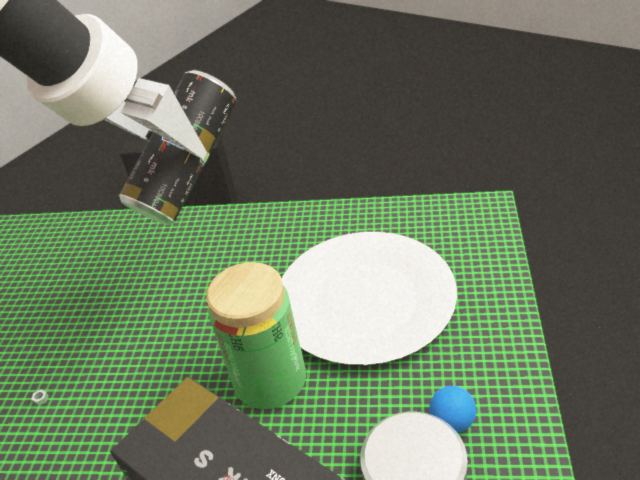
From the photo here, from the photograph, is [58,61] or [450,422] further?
[450,422]

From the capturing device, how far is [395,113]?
2.73 metres

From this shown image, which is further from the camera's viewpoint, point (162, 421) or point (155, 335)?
point (155, 335)

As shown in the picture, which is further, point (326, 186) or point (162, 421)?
point (326, 186)

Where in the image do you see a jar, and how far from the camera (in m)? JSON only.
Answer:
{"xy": [257, 334], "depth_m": 0.554}

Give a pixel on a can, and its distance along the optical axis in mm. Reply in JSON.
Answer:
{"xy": [171, 162], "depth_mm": 579}

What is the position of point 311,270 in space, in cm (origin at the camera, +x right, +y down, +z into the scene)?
(-0.9, 3.4, 74.4)

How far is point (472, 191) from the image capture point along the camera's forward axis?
2298mm

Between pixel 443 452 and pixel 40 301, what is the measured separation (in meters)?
0.50

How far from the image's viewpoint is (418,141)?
256.1 cm

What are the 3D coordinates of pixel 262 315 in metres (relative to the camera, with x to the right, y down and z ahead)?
(-0.047, 0.061, 0.547)

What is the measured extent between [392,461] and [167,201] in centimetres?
28.6

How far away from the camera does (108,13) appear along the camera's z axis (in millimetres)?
2999

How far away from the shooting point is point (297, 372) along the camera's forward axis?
2.021ft

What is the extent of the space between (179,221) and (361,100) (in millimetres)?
2092

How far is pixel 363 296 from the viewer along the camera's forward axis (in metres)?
0.71

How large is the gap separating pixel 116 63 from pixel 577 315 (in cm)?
164.0

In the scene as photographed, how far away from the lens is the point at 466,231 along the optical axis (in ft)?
2.54

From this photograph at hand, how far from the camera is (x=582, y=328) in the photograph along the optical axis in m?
1.81
